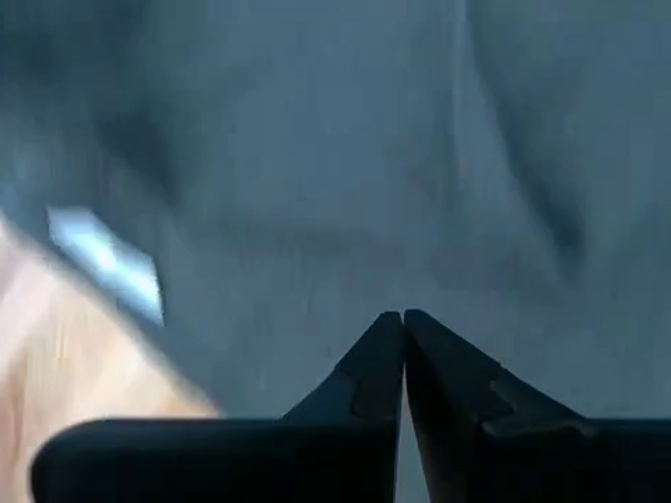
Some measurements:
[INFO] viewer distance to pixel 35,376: 0.221 m
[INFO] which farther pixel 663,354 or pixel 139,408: Pixel 139,408
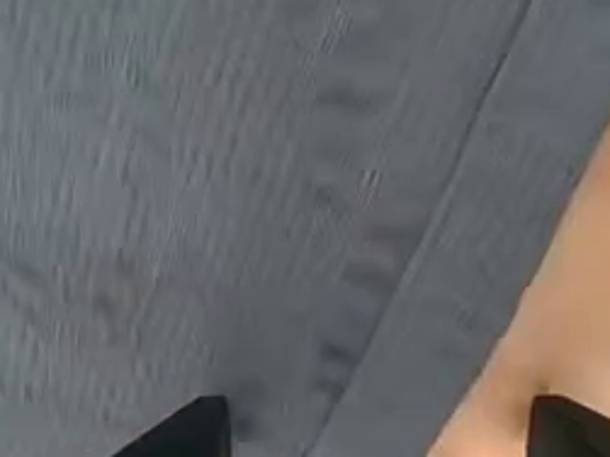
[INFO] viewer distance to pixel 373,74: 0.092 m
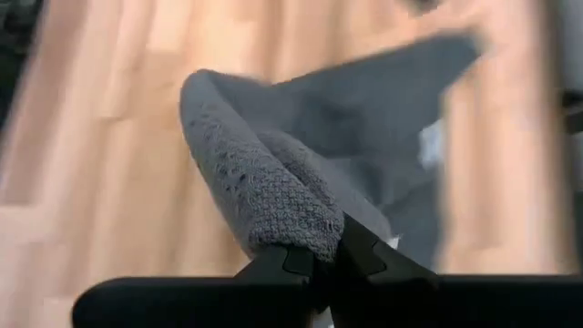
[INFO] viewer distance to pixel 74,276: 0.331 m
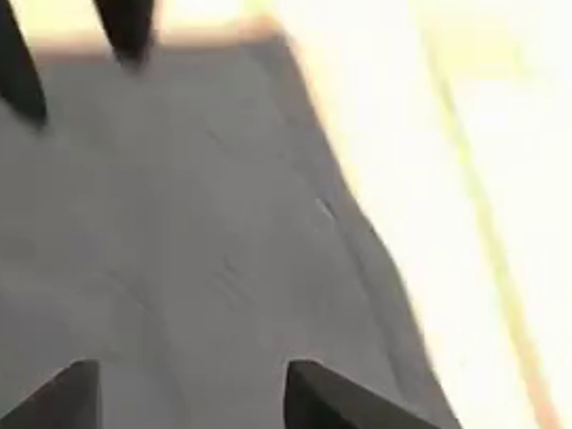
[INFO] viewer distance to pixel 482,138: 0.310 m
